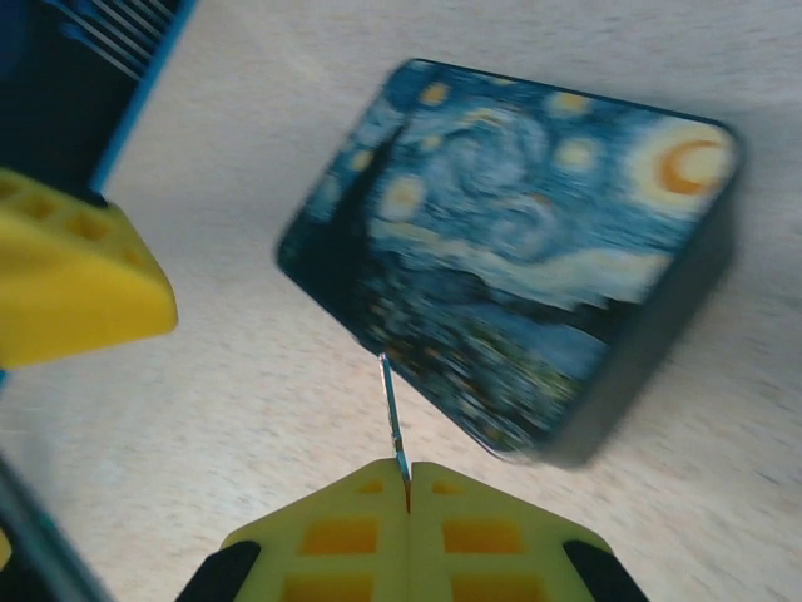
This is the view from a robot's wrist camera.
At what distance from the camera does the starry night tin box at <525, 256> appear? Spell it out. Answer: Seventeen centimetres
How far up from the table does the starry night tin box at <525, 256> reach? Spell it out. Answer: Eight centimetres
